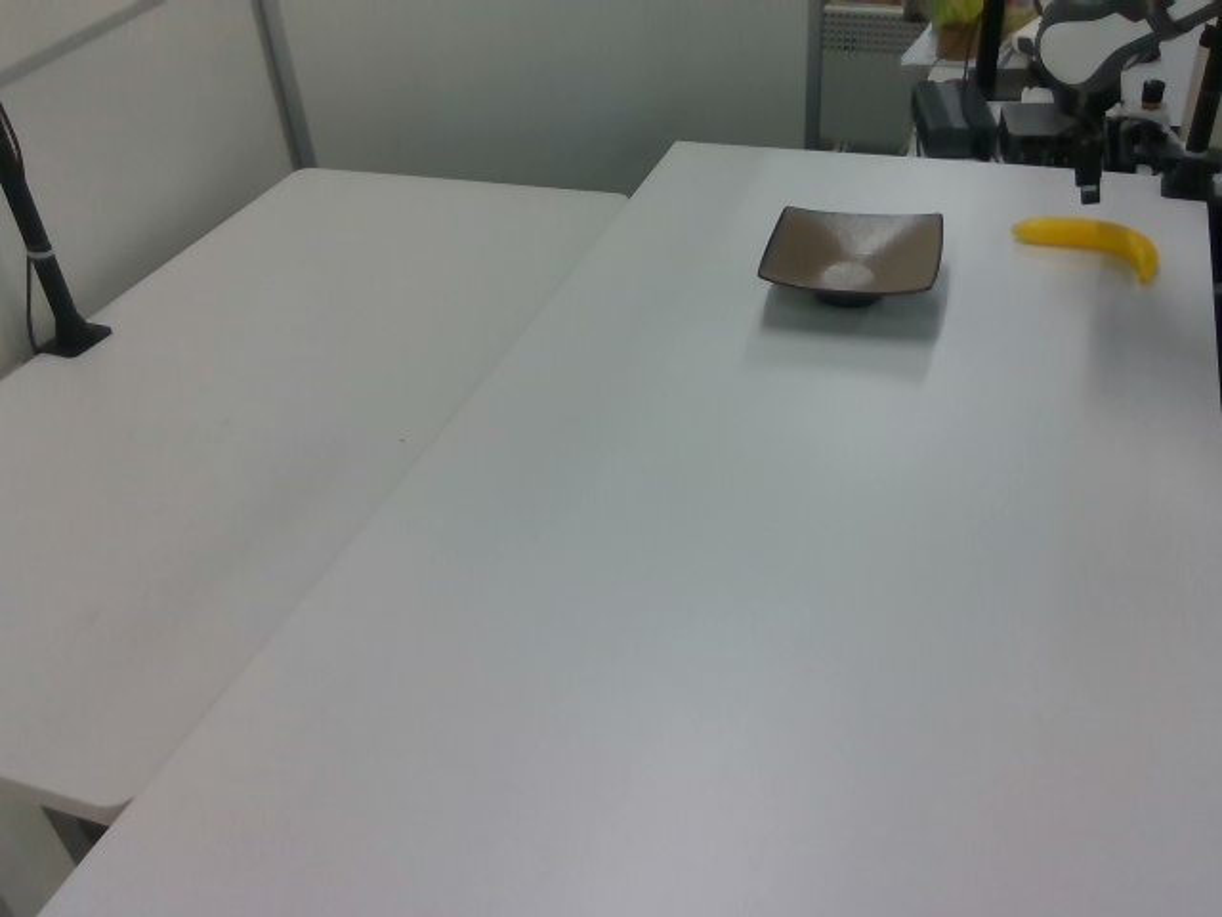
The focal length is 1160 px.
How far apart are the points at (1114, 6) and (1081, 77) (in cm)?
8.3
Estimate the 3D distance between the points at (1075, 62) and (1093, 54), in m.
0.020
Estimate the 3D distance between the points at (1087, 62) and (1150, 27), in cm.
7.6
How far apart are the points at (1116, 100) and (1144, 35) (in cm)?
25.4
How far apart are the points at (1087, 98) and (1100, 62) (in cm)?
19.2
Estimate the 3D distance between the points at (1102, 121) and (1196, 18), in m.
0.323
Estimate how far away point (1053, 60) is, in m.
1.192
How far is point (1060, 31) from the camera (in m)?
1.169
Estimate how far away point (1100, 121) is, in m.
1.378
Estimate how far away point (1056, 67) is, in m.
1.194
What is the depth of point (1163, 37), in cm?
109.4
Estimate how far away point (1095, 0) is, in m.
1.145
